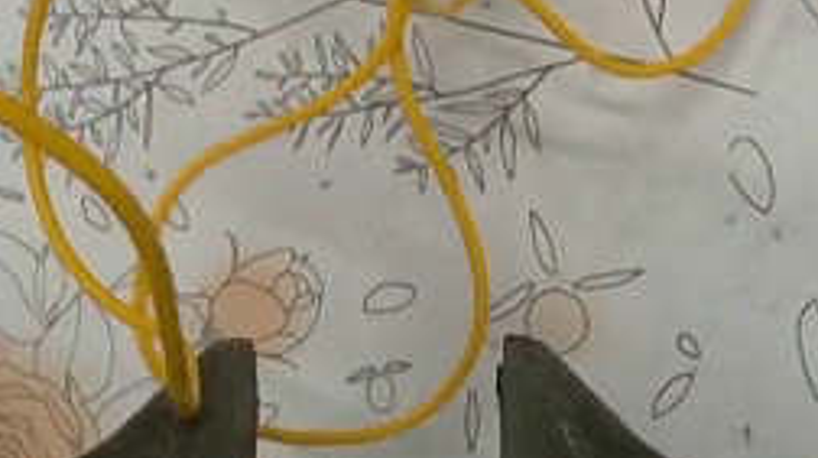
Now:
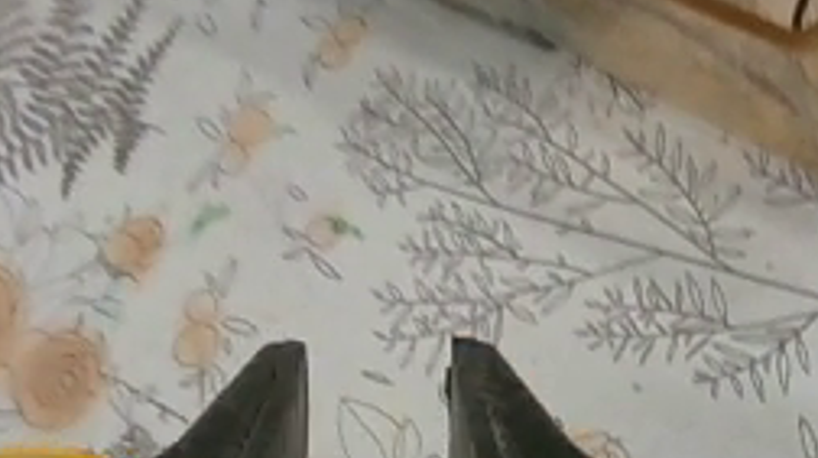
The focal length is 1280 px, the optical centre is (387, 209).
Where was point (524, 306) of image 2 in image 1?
[178, 83]
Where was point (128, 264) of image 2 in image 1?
out of view
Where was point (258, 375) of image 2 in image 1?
on the gripper
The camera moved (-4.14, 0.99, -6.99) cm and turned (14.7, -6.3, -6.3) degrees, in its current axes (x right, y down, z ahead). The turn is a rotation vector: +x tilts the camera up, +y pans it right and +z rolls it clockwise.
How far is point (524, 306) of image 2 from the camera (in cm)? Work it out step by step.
In image 1: (178, 83)
Lens distortion: small
Corrected for the turn = (178, 83) rotated by (-14.7, 6.3, 6.3) degrees = (317, 398)
Disparity in x = 317 - 524 = -207 px
Pixels from centre = 317 - 387 = -70 px
Depth = (focal length · move right - pixels from centre · move ahead) / disparity = (1280 · (-4.14) - (-70) · (-6.99)) / (-207) = (-5299.2 - 489.3) / (-207) = -5788.5 / (-207) = 28.0 cm
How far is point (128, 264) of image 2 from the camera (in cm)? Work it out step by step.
In image 1: out of view, so can't triangulate
Depth ≈ 33.7 cm
